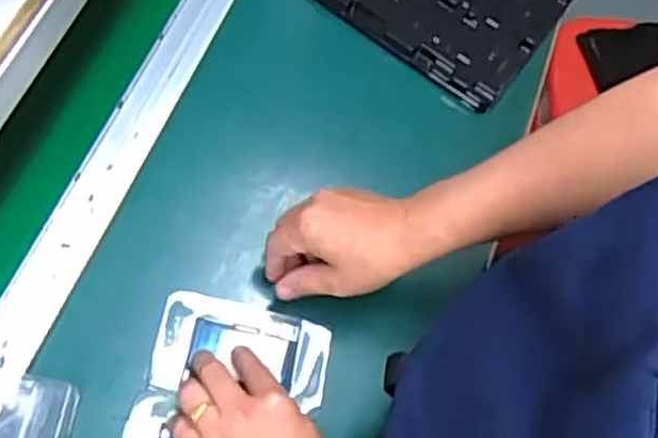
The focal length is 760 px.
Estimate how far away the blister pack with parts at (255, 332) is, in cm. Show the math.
Opposite edges: (155, 339), (327, 365)
Physical size: about 12.9 cm
Size in the image = sqrt((327 - 155)^2 + (365 - 339)^2) = 174 px
Depth = focal length * physical size / size in the image = 760 * 12.9 / 174 = 56.3 cm
